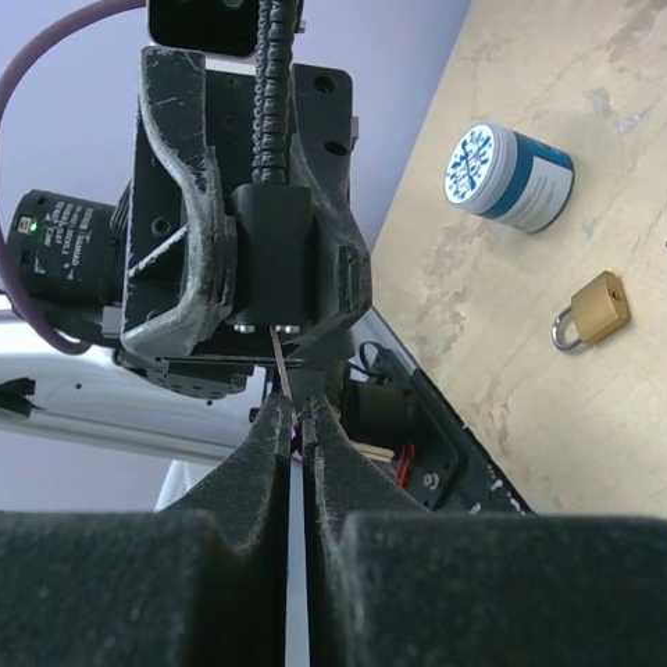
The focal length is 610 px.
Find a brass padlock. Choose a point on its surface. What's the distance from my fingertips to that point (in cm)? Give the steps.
Where the fingertips would meet: at (297, 405), depth: about 15.0 cm
Brass padlock: at (598, 309), depth: about 37.0 cm
Forward = object depth - fingertip depth = 37.0 - 15.0 = 22.0 cm
Right of the fingertips: about 18.2 cm
Down from the fingertips: about -3.6 cm
Total distance = sqrt(forward^2 + right^2 + down^2) = sqrt(22.0^2 + 18.2^2 + (-3.6)^2) = 28.8 cm
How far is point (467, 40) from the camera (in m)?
0.635
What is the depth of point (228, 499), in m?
0.082
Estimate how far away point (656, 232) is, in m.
0.357
